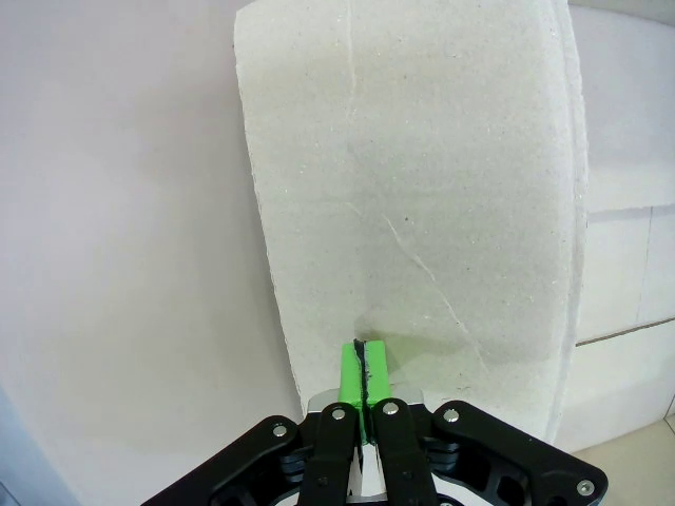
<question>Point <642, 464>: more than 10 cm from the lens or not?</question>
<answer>Yes</answer>
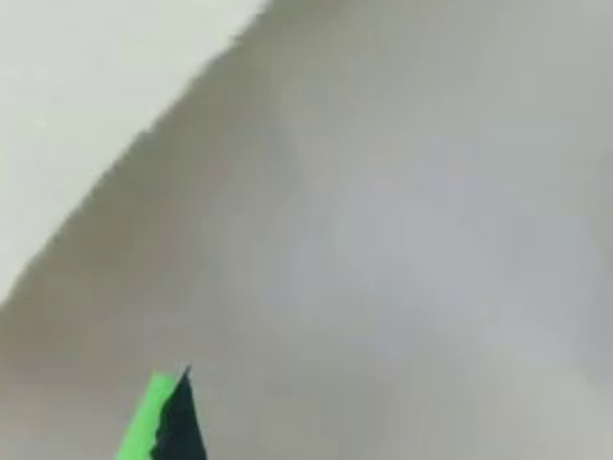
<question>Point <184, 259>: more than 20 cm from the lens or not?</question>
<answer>Yes</answer>
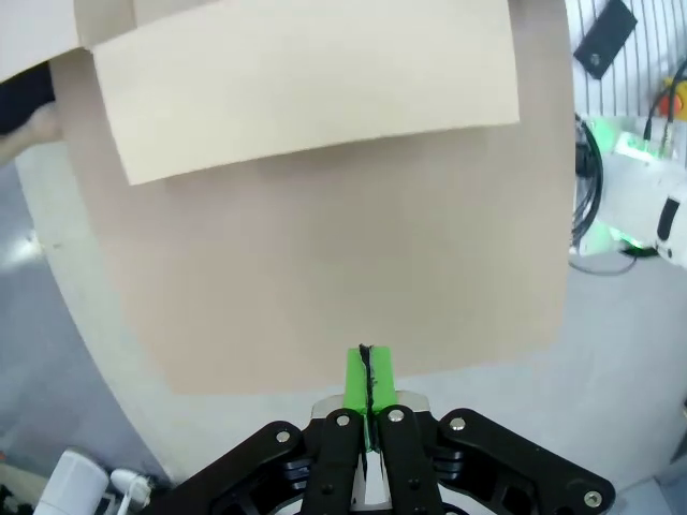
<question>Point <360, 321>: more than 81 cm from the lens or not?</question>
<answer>No</answer>
